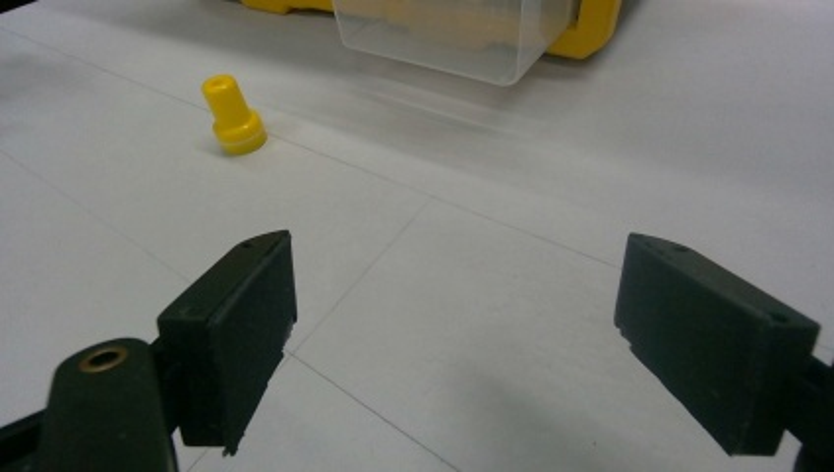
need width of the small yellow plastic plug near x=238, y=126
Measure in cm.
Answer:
1.9
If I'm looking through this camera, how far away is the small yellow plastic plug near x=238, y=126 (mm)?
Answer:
228
